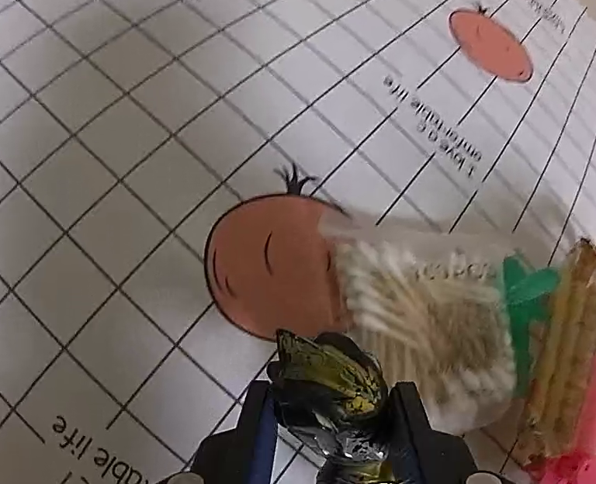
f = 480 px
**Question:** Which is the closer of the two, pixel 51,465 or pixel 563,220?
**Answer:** pixel 51,465

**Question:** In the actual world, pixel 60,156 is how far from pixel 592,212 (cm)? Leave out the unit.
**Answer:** 29.8

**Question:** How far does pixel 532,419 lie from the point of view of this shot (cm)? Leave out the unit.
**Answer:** 15.6

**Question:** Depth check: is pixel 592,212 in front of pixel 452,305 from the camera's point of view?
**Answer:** no

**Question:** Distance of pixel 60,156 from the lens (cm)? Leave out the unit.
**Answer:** 16.9

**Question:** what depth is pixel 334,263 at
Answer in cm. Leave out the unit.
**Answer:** 17.6

